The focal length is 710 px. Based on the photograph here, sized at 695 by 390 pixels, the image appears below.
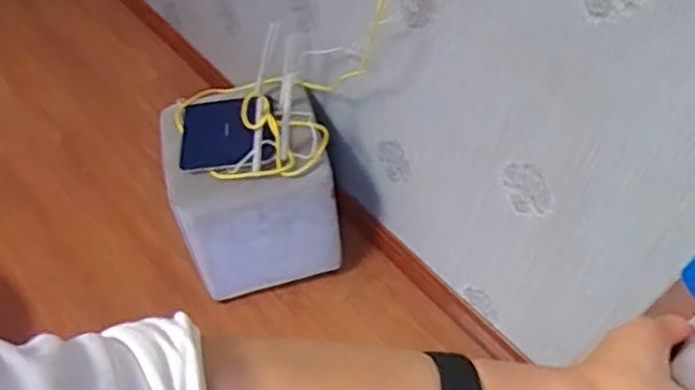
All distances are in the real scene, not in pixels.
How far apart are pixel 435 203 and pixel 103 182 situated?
3.055 ft

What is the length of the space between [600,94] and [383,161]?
559 mm

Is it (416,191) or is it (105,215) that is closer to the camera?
(416,191)

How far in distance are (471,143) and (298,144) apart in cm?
31.7

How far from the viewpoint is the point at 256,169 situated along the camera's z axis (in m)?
1.236

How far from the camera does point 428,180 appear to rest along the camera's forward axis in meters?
1.306

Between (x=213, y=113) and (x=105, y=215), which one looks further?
(x=105, y=215)

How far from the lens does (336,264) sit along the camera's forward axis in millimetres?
1497

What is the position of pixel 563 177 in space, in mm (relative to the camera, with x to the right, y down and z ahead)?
(309, -25, 1013)

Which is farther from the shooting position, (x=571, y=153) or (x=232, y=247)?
(x=232, y=247)

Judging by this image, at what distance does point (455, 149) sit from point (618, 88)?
36.6 cm

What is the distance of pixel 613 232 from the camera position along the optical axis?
0.976 m

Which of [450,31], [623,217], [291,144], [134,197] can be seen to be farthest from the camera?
[134,197]

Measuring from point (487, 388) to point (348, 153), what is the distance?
1.103 metres

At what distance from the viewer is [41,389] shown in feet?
0.859

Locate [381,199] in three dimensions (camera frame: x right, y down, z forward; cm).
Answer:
(7.0, 0.9, 144.9)

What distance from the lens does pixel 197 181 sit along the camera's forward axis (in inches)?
49.16

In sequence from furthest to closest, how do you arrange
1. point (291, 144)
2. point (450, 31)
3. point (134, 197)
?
point (134, 197) > point (291, 144) > point (450, 31)

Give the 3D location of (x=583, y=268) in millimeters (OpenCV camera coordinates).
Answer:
(358, 111, 1070)

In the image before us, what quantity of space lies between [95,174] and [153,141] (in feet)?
0.582

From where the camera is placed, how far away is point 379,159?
1398mm

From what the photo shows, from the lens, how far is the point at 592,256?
104.1 cm

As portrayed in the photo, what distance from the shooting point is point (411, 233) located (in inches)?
55.53
